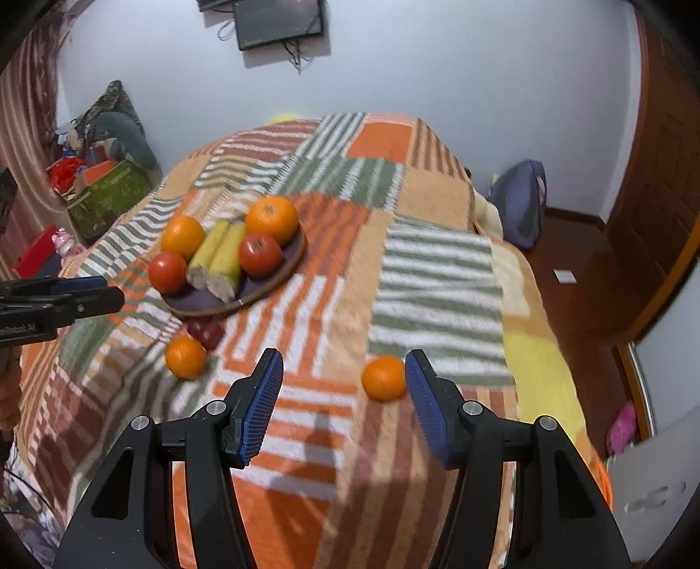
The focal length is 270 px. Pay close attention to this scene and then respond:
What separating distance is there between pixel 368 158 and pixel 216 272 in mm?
344

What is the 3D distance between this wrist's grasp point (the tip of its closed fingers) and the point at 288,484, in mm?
95

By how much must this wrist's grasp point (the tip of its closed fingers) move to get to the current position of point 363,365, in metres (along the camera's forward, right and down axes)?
(0.084, 0.016, 0.024)

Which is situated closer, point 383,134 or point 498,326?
point 498,326

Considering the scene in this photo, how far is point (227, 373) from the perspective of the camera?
0.207m

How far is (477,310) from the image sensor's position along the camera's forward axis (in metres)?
0.232

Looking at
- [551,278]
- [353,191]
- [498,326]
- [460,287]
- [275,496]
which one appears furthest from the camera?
[551,278]

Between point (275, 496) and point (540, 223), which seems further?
point (540, 223)

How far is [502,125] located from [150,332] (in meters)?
1.564

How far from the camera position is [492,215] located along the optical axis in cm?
43.4

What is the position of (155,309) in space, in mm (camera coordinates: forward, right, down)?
(273, -227, 24)

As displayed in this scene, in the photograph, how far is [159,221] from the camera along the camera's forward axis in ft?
1.439

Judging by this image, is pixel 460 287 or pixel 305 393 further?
pixel 460 287

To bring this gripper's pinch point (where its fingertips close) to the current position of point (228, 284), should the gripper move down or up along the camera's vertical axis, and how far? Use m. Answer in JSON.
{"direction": "up", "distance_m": 0.042}

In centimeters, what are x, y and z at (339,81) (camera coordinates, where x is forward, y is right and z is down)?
(97.7, -1.2, -96.1)

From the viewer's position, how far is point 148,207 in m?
0.458

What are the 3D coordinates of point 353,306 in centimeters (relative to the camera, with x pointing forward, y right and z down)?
(23.9, 1.0, 1.4)

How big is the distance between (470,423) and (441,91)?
4.545 feet

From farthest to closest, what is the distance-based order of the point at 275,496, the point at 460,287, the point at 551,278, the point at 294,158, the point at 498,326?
the point at 551,278
the point at 294,158
the point at 460,287
the point at 498,326
the point at 275,496

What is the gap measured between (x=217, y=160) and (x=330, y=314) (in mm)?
470

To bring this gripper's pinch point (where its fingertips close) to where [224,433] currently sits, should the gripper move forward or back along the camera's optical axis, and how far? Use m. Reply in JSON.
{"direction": "back", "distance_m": 0.064}

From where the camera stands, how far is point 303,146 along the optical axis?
49.7 cm

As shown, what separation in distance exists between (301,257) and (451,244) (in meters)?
0.174

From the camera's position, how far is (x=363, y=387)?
191 mm

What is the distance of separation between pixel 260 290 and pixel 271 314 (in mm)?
27

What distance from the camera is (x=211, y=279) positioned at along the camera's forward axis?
0.255 metres

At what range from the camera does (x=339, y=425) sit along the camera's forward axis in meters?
0.166
